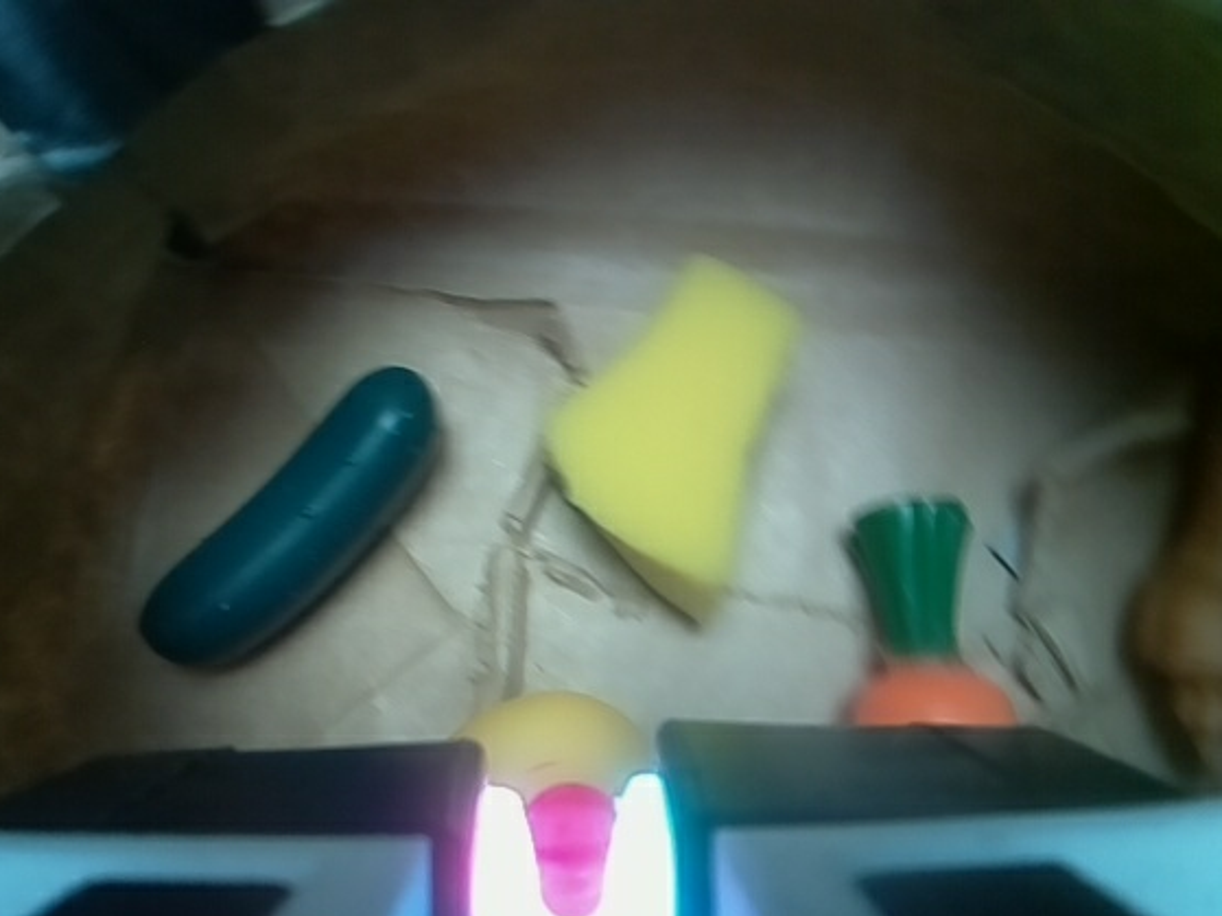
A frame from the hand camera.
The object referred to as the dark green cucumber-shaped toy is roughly seven centimetres long.
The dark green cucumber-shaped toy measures two centimetres across.
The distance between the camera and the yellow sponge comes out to fifteen centimetres.
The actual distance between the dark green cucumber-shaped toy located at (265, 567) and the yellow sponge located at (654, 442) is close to eight centimetres.
